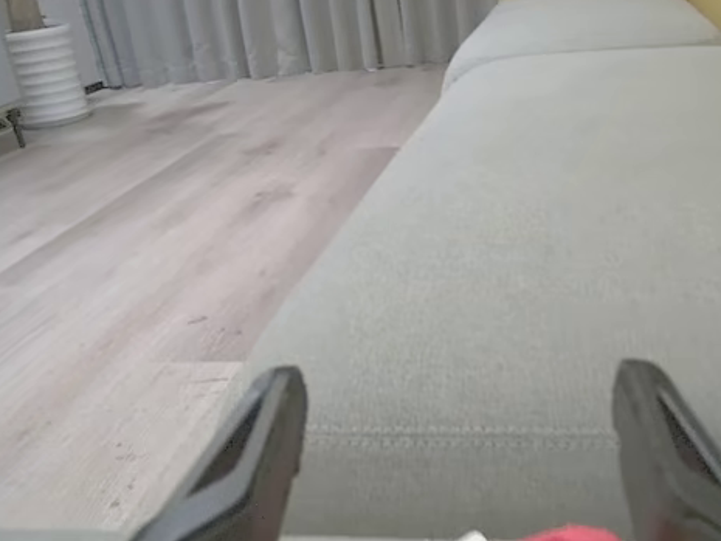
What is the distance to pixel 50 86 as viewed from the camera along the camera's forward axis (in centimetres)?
315.3

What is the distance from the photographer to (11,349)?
4.551 feet

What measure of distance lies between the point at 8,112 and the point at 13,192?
64.3 centimetres

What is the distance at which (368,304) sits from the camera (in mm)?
527

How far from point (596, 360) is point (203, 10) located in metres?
3.578

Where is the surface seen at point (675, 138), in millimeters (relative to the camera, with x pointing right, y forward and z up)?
(309, 732, 130)

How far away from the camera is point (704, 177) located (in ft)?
2.064

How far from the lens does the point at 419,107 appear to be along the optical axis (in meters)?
2.708

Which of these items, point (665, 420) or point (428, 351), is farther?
point (428, 351)

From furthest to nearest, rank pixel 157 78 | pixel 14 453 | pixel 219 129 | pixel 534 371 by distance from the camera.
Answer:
pixel 157 78
pixel 219 129
pixel 14 453
pixel 534 371

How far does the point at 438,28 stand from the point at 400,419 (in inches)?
127.78

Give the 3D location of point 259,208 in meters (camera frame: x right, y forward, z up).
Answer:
(-0.241, 1.920, 0.149)

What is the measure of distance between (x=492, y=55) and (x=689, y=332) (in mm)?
1206

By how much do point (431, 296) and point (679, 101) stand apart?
532 millimetres

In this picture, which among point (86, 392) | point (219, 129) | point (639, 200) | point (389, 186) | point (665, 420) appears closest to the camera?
point (665, 420)

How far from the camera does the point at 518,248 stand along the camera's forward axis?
55.3cm

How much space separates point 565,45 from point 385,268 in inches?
41.76

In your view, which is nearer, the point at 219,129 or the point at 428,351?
the point at 428,351

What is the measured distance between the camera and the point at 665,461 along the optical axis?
8.7cm

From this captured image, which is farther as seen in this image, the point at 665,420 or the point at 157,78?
the point at 157,78

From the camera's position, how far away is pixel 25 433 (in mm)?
1127

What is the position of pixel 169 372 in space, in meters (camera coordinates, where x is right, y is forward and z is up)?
(-0.295, 1.225, -0.162)

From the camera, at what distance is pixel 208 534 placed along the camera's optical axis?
82mm
